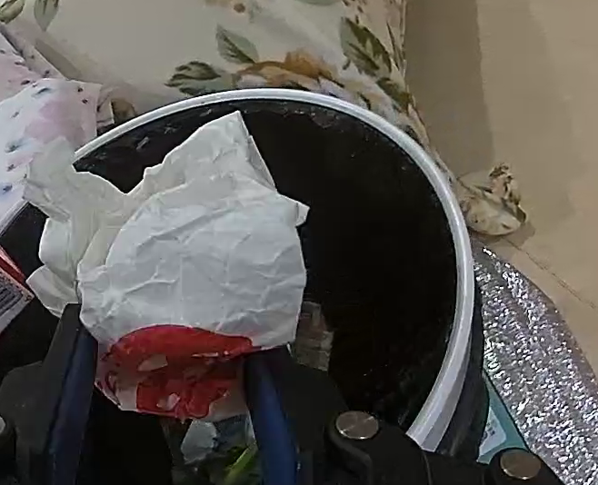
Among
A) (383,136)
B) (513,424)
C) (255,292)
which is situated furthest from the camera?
(513,424)

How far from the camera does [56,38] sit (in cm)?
61.4

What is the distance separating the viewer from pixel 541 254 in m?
0.717

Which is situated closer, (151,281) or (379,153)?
(151,281)

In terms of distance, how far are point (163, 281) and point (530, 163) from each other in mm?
820

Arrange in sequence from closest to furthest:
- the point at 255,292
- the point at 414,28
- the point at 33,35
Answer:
1. the point at 255,292
2. the point at 33,35
3. the point at 414,28

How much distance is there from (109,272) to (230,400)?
0.122 ft

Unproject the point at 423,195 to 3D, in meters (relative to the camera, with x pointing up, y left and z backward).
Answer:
(0.015, -0.044, -0.194)

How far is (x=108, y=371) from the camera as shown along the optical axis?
0.107m

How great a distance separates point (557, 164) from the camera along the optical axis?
0.798 meters

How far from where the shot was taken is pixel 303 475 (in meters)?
0.078

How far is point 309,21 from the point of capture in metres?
0.548

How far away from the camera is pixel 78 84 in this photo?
1.341 ft

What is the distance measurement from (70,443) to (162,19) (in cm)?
56.5

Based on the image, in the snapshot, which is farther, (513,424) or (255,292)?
(513,424)

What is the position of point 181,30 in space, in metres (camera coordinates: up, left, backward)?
(0.229, 0.122, -0.565)

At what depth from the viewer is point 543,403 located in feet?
1.343

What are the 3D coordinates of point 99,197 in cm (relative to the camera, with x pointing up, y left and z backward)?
(1.0, 4.3, -11.6)

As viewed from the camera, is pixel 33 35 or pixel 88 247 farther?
pixel 33 35

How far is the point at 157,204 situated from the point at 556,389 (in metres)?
0.414

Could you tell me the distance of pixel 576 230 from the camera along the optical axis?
72.2 centimetres

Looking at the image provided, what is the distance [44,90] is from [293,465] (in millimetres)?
386

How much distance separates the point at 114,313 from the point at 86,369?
12mm
